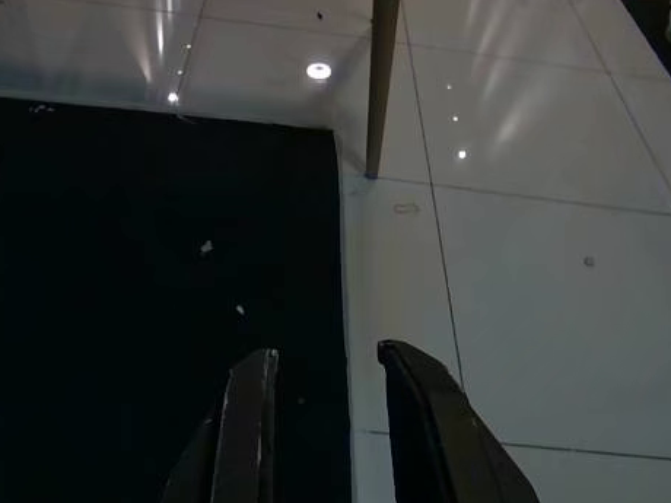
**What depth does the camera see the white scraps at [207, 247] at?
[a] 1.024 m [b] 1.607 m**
a

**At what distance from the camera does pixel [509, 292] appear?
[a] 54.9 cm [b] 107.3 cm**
b

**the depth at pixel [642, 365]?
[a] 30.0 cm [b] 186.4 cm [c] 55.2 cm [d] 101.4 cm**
d

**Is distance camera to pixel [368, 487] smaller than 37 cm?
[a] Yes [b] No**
b

